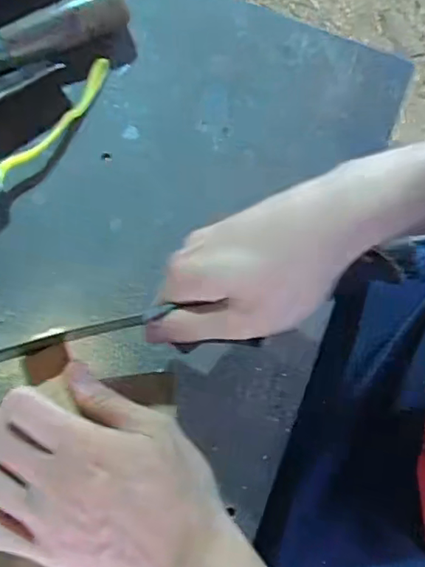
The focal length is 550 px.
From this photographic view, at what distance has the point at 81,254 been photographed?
0.377 meters

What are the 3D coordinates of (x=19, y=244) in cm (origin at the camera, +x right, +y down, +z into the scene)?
(-13.3, -2.7, 37.3)

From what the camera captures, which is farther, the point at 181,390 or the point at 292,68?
the point at 292,68

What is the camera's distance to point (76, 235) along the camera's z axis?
1.247 ft

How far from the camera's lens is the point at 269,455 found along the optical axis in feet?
1.136

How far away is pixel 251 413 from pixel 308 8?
54.88 inches

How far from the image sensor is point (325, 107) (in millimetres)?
441

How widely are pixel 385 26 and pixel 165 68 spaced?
123.3 cm

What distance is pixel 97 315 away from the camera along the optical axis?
0.368 metres

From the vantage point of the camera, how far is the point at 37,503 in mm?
268

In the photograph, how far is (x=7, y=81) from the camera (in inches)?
16.37

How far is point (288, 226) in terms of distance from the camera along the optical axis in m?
0.269

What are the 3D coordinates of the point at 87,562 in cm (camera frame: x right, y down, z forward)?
(-6.4, 14.2, 27.0)

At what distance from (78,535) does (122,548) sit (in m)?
0.023

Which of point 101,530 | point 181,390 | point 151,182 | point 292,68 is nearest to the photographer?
point 101,530

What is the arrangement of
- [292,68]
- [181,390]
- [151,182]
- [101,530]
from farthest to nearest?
[292,68]
[151,182]
[181,390]
[101,530]

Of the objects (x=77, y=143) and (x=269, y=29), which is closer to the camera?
(x=77, y=143)

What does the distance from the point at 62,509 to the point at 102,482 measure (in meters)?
0.025

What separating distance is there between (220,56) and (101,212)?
0.544ft

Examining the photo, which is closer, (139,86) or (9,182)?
(9,182)

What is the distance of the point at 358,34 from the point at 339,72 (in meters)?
1.139

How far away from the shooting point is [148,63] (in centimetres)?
43.3

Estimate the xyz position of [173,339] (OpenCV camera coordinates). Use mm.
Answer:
(-23, 32, 309)
